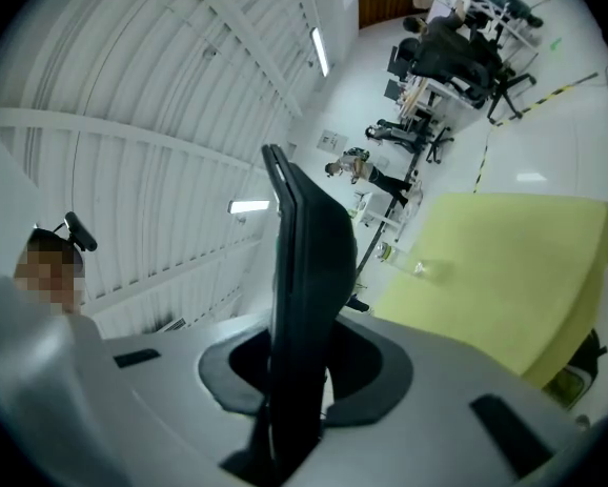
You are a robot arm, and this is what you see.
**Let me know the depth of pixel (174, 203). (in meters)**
1.552

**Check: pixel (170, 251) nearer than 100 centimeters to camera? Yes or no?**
no

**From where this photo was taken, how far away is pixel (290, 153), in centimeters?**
331.5

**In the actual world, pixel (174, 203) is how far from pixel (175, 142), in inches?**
29.3

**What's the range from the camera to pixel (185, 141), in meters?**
1.166

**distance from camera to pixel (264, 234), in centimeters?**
394.6

